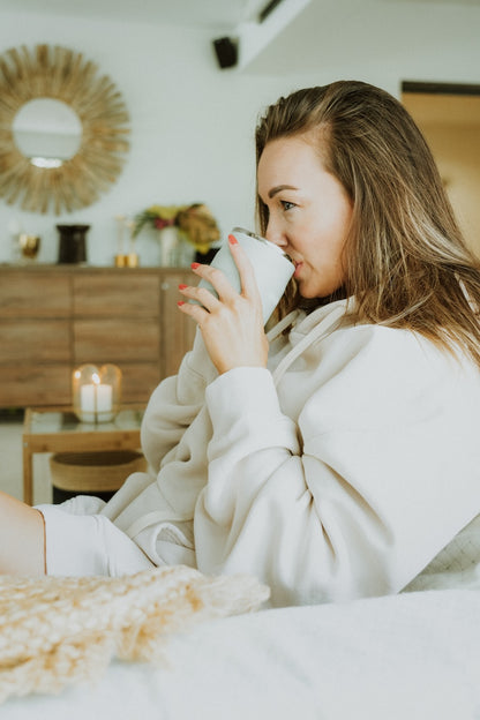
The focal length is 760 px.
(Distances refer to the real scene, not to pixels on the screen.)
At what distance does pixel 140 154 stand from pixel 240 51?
3.36 feet

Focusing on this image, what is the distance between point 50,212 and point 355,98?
4619mm

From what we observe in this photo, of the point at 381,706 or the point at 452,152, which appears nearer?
the point at 381,706

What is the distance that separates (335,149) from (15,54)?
4.84 meters

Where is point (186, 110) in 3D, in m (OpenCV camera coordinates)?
(-0.40, -1.84, 5.61)

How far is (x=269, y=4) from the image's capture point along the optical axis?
4.63m

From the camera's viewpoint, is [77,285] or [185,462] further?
[77,285]

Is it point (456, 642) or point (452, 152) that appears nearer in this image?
point (456, 642)

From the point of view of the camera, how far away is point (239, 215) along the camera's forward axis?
579cm

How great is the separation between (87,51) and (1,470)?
3198 millimetres

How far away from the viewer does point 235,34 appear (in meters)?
5.52

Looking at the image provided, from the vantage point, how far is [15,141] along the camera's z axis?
5.39 metres

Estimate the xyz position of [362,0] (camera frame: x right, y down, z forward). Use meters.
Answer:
(0.62, -1.82, 3.86)

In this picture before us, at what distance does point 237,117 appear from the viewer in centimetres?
568

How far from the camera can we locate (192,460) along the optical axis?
3.65 ft

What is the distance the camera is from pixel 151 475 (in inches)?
51.5

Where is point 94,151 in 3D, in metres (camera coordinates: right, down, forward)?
(-1.05, -1.50, 5.48)

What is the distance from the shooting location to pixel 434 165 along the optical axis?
118 centimetres

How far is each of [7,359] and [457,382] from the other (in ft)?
14.5

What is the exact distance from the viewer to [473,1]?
441cm

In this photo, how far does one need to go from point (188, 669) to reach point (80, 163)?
5.27 metres

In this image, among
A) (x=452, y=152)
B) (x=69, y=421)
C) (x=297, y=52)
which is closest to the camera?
(x=69, y=421)

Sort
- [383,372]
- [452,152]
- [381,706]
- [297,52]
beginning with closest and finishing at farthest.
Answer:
[381,706] → [383,372] → [297,52] → [452,152]
